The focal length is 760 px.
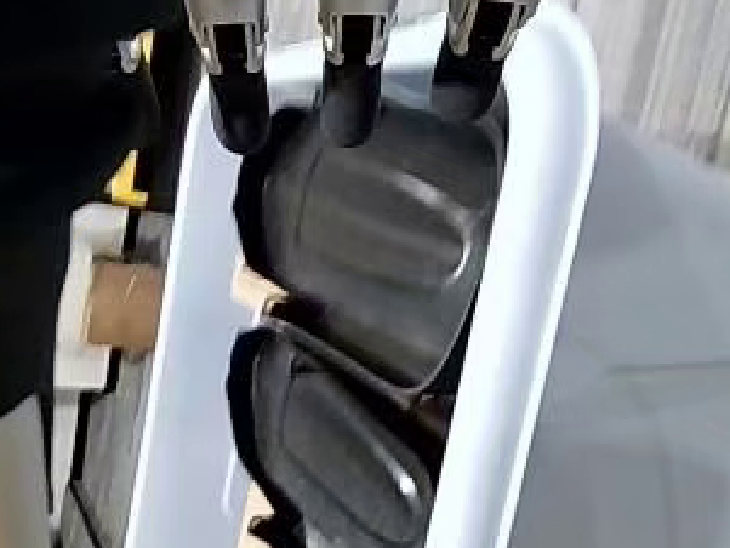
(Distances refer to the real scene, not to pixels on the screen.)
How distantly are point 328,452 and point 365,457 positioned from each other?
3.6 centimetres

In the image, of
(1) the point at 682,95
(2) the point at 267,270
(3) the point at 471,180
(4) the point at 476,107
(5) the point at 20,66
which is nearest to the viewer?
(5) the point at 20,66

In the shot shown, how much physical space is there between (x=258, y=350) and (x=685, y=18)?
0.479 meters

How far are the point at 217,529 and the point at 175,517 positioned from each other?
34 millimetres

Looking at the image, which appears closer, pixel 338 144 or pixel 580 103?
pixel 338 144

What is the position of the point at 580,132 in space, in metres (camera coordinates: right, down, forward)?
(0.075, -0.050, 0.274)

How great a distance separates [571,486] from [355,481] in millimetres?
120

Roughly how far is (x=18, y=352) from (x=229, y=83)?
0.098 meters

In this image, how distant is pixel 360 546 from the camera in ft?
1.358

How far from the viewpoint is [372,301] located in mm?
373

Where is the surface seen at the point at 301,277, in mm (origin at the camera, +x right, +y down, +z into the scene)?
(-35, 3, 422)

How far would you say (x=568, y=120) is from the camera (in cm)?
26.9

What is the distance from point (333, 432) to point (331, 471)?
0.024m

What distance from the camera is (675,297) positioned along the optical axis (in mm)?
348

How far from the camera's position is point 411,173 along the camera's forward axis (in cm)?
34.5

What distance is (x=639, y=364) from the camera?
1.129 ft

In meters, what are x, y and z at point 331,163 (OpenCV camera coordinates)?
(-0.018, -0.058, 0.398)

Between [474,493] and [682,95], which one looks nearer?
[474,493]

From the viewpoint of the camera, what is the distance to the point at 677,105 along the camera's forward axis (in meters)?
0.680

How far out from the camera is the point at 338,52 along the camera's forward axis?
0.502ft

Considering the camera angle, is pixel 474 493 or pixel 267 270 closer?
pixel 474 493

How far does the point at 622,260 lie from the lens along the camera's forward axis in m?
0.315

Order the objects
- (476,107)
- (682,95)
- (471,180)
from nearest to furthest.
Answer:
1. (476,107)
2. (471,180)
3. (682,95)
